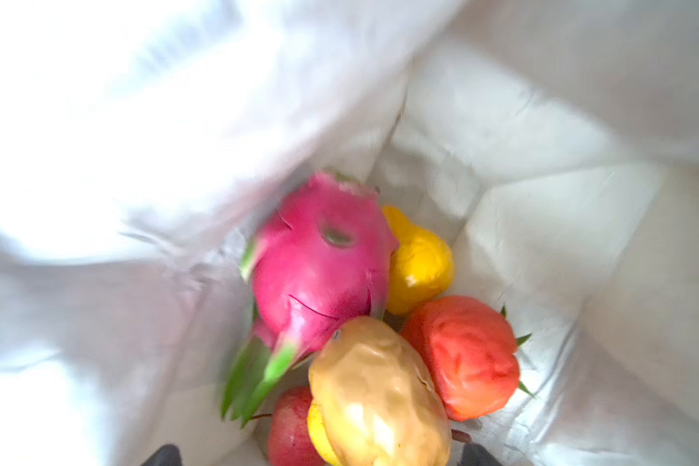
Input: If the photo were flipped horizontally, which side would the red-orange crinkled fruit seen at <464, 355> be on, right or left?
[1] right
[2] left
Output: 2
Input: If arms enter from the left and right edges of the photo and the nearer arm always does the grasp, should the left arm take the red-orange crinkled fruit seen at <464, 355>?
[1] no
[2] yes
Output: 1
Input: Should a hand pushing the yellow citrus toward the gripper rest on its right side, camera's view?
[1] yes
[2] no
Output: 1
